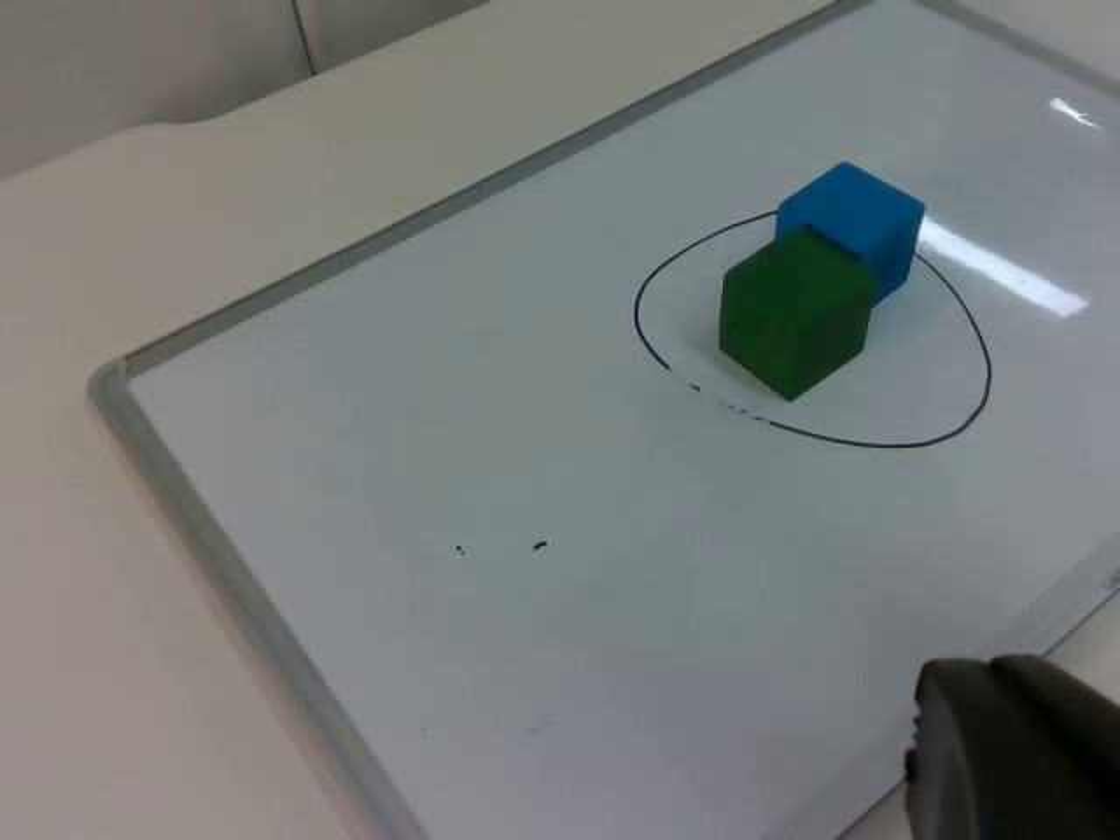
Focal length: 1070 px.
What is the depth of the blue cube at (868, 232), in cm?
53.1
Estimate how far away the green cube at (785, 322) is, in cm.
47.8
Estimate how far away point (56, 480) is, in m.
0.505
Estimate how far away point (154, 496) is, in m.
0.494
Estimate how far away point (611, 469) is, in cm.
48.6
